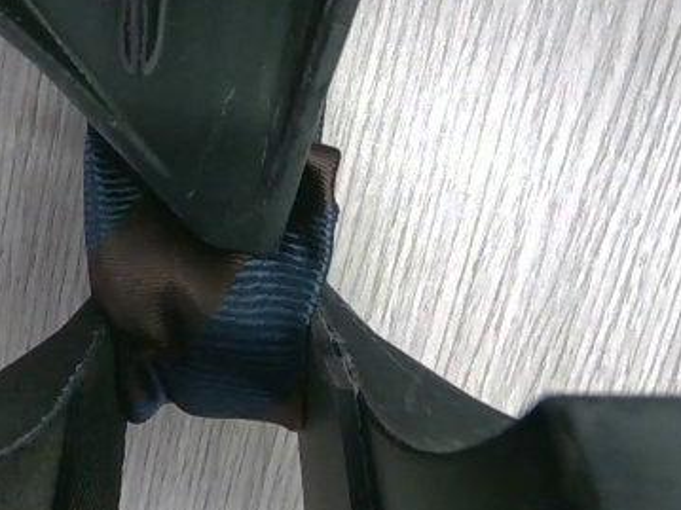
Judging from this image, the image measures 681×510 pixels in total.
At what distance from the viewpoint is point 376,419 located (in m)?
0.078

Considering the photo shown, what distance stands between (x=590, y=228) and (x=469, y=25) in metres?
0.049

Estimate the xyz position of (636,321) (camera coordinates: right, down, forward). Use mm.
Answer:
(62, 14, 169)

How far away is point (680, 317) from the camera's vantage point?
17.0cm

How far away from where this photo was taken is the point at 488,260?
6.31 inches

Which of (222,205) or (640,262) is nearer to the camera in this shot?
(222,205)

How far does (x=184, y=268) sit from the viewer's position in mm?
110

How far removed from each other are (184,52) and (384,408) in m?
0.046

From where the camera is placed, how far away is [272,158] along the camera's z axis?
96 millimetres

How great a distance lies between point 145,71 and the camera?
8.5 cm

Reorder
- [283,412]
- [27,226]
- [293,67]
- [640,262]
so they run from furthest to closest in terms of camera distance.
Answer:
[640,262] → [27,226] → [283,412] → [293,67]

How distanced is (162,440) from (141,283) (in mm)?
63

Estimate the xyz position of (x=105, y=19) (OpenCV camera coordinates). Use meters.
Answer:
(-0.027, -0.027, 0.081)

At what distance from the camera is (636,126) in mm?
157

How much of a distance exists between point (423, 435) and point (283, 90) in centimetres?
4.2

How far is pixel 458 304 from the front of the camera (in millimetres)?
162

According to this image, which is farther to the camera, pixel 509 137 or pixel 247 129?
pixel 509 137

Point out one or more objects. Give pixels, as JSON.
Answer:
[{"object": "tie", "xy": [232, 328]}]
